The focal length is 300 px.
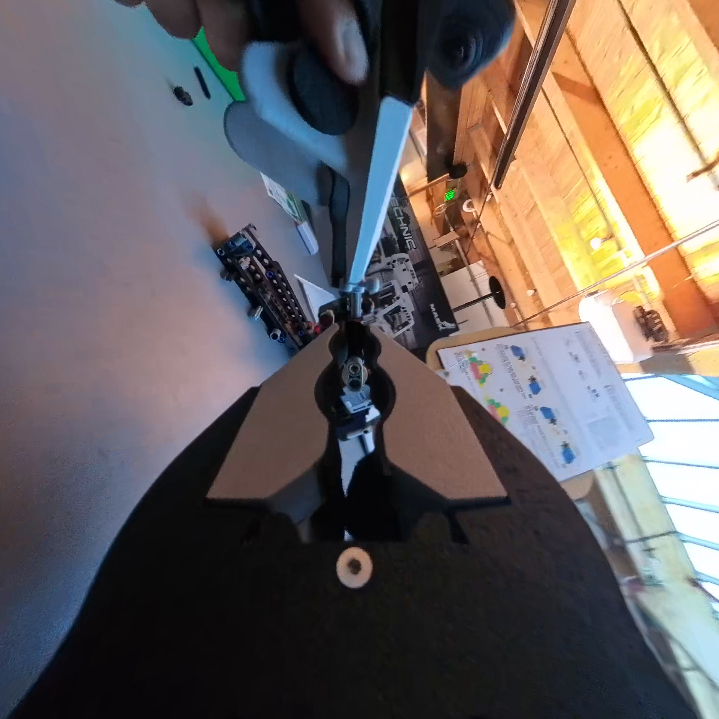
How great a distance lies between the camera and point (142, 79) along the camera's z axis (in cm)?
21.2

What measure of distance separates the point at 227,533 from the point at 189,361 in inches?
4.68

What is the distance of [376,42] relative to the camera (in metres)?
0.102

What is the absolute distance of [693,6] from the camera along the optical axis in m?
1.891

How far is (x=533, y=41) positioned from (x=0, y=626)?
509.6cm

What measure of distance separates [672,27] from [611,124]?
2.805ft

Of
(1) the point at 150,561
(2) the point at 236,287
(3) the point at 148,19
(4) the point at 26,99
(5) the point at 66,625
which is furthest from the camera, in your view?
(3) the point at 148,19

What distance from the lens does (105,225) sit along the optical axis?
0.448 ft

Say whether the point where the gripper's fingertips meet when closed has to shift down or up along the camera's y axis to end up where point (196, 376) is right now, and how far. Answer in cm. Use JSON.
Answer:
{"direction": "down", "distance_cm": 2.4}

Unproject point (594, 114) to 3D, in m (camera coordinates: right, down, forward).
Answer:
(2.439, -2.544, 3.135)

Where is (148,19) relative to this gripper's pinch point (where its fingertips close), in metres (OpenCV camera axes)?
(-0.178, -0.273, 0.104)

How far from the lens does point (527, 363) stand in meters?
0.614

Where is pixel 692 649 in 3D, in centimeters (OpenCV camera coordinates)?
(480.3, 418.2, 435.0)

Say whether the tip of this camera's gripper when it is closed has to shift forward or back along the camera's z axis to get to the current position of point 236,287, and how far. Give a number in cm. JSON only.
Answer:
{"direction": "forward", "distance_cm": 7.6}

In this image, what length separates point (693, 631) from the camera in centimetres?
451.6

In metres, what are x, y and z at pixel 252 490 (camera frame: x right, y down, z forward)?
(-0.023, 0.028, 0.066)

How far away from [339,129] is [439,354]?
1.641ft

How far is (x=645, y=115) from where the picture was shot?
107.90 inches

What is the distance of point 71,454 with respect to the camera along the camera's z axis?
93mm

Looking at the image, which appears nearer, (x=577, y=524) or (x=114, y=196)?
(x=577, y=524)

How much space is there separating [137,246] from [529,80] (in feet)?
15.563

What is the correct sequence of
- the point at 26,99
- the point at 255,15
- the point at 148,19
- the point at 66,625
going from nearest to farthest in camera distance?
1. the point at 66,625
2. the point at 255,15
3. the point at 26,99
4. the point at 148,19

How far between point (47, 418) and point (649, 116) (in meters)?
4.360

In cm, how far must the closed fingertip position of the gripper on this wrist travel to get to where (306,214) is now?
51.9

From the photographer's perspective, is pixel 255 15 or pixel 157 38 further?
pixel 157 38

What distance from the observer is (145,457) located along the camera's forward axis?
0.115 metres
